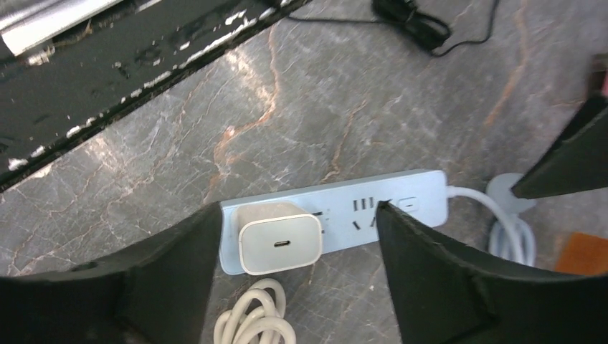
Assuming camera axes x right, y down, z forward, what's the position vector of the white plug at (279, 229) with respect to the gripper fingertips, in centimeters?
[-1.0, 1.1, 0.4]
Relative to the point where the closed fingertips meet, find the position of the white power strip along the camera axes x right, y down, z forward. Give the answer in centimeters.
[2.9, 0.3, 6.0]
